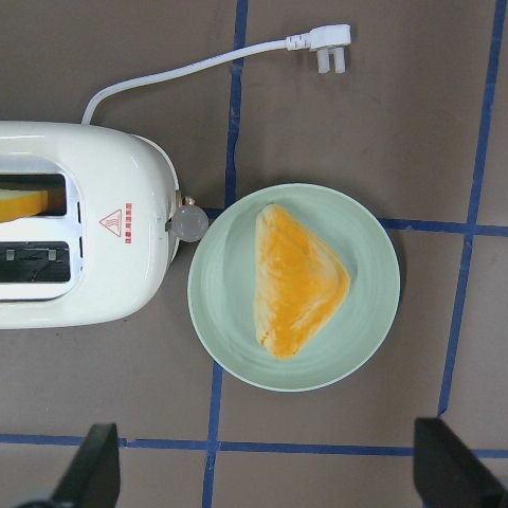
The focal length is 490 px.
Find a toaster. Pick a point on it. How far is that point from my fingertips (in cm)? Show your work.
Where the fingertips would meet: at (263, 434), depth: about 16.0 cm
Toaster: at (87, 261), depth: about 30.7 cm
Forward = object depth - fingertip depth = 30.7 - 16.0 = 14.7 cm
Right of the fingertips: about -10.1 cm
Down from the fingertips: about -5.3 cm
Distance = sqrt(forward^2 + right^2 + down^2) = sqrt(14.7^2 + (-10.1)^2 + (-5.3)^2) = 18.6 cm
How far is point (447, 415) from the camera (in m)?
0.51
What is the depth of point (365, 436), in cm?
51.1
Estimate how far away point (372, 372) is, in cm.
49.9
